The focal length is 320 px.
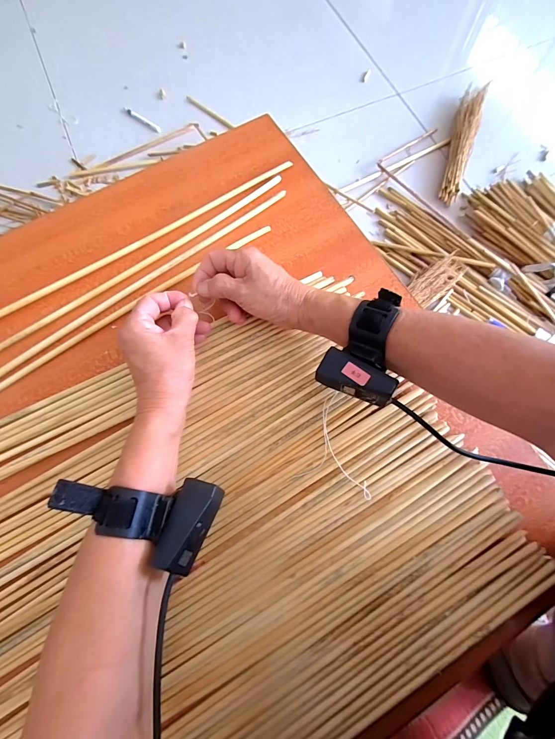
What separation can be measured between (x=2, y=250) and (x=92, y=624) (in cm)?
46.8

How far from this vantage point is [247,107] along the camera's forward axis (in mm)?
825

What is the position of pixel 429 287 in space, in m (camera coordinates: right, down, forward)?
(0.294, -0.159, 0.629)

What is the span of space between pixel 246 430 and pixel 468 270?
593mm

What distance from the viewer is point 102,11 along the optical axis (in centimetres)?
92.0

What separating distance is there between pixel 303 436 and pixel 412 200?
642mm

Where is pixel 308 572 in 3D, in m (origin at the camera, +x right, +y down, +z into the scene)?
(0.030, 0.202, 0.322)

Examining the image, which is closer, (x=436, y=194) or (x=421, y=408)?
(x=421, y=408)

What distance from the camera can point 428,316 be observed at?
274 mm

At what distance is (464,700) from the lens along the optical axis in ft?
1.563

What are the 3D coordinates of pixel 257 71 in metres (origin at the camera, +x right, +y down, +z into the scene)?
(-0.053, -0.788, 0.857)

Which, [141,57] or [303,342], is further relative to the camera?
[141,57]

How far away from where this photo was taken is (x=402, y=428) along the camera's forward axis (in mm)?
362

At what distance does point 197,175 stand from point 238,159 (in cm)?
6.4

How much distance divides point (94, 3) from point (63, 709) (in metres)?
1.499

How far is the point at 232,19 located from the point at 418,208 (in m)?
0.777

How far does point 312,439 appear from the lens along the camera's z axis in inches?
13.97

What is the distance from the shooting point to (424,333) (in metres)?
0.268

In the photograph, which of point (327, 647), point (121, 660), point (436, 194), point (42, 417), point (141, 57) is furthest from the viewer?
point (141, 57)

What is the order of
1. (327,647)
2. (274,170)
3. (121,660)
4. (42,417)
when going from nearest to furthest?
1. (121,660)
2. (327,647)
3. (42,417)
4. (274,170)

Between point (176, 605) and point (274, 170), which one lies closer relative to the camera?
point (176, 605)

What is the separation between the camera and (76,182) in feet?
2.474

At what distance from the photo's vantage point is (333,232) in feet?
1.432
